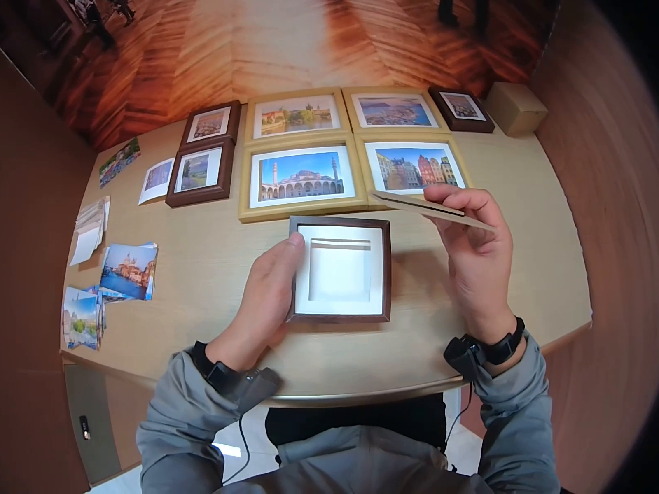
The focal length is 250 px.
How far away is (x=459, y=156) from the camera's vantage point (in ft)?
1.300

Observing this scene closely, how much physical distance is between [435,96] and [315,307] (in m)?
0.496

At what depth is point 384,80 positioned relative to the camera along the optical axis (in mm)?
451

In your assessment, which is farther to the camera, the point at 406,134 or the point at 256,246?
the point at 406,134

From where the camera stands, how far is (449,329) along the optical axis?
32.0cm

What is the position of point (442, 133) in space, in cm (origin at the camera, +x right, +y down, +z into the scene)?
(22.3, -21.7, 42.2)

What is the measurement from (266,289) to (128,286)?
30.3 cm

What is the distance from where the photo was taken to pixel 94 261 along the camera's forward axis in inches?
14.25

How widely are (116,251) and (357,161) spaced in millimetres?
483

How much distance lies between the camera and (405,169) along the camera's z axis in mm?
400

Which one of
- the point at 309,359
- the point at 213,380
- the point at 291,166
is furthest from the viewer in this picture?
the point at 291,166

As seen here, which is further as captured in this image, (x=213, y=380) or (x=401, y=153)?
(x=401, y=153)

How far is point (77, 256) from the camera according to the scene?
13.49 inches

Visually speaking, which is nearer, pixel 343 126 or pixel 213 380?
pixel 213 380

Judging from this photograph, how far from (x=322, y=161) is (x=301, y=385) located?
0.347m

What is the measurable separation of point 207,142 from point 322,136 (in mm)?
217

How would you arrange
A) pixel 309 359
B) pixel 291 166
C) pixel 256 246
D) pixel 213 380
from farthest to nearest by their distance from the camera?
1. pixel 291 166
2. pixel 256 246
3. pixel 309 359
4. pixel 213 380

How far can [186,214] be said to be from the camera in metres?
0.392

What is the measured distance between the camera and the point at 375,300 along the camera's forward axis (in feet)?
0.939

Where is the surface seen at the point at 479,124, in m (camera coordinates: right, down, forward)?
(0.331, -0.259, 0.430)

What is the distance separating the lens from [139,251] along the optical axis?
1.194 feet

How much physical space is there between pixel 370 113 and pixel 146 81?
1.539 ft

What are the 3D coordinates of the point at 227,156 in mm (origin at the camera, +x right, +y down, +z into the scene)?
(-180, -166, 412)
